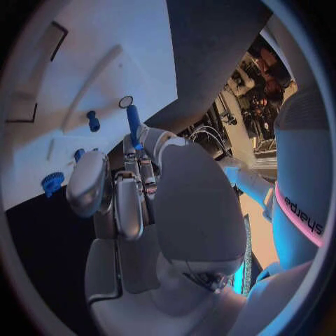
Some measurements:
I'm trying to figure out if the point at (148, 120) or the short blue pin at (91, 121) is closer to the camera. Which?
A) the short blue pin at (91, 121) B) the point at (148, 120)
A
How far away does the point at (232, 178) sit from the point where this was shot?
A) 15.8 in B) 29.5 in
A
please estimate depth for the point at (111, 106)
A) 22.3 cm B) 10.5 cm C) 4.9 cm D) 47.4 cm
B
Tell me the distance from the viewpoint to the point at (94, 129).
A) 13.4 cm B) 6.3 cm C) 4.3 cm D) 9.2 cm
D
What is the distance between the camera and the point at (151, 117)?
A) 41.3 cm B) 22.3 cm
B
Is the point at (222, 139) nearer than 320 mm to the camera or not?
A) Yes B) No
B
